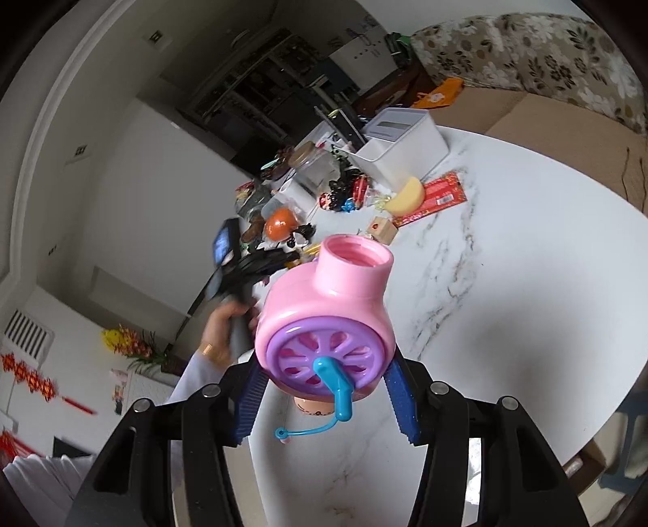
How big is the depth gap between the table @ (527, 304) and the point at (376, 281)? Give it in meters. Return JSON.
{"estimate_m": 0.138}
camera to the point at (375, 471) distance pls
Give it in meters. Return JSON.
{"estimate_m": 0.251}
How far are the point at (459, 411) and the table @ (527, 304) from each other? Give it in meters. Return JSON.
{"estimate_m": 0.257}
How long would a straight line from the point at (313, 478) to the point at (227, 177) be? Give it in meters. Return JSON.
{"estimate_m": 3.217}
